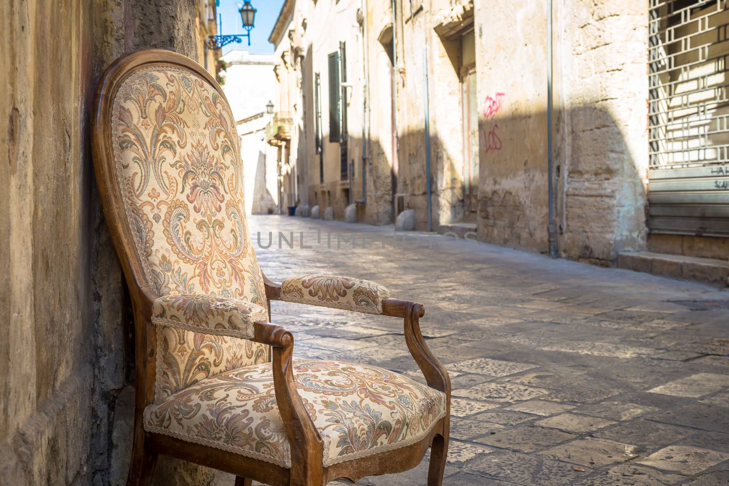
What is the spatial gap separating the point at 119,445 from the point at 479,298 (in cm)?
374

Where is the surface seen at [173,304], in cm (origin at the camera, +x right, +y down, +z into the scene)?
(-40, 13, 161)

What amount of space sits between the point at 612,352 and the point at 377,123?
11699mm

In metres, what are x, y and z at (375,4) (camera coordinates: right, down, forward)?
(0.21, -4.61, 14.69)

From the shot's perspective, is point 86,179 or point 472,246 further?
point 472,246

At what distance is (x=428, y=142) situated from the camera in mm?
11754

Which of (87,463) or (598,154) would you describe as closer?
(87,463)

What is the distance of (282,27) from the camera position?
1167 inches

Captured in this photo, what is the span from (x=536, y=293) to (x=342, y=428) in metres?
4.23

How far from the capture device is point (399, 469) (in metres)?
1.60

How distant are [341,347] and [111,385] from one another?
6.54ft

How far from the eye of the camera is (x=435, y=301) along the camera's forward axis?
5.24 m

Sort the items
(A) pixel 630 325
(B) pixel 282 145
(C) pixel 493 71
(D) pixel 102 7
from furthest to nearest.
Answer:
(B) pixel 282 145, (C) pixel 493 71, (A) pixel 630 325, (D) pixel 102 7

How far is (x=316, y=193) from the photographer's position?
71.5 feet

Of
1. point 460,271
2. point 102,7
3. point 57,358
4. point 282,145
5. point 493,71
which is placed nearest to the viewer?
point 57,358

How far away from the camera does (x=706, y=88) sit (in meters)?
6.18

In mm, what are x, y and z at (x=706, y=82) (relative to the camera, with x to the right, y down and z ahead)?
(2890, -1354, 6428)

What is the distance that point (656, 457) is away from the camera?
2.25 meters

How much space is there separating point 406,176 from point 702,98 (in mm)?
6835

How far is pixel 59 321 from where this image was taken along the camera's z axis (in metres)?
1.56

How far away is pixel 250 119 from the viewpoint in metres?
35.9

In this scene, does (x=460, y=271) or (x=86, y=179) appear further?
(x=460, y=271)

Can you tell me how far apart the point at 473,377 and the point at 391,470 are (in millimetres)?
1681
